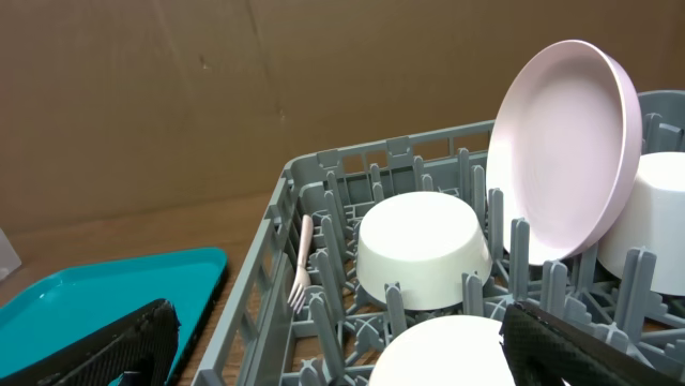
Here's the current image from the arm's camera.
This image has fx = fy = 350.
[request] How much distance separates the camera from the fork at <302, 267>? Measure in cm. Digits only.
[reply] 37.5
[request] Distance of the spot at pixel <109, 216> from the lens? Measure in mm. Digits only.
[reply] 706
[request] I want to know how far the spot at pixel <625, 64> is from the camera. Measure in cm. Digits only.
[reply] 53.1
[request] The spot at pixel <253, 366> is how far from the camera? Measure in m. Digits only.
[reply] 0.239
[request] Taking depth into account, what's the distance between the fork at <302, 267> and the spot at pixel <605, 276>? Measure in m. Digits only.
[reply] 0.280
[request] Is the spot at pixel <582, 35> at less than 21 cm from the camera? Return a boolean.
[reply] false
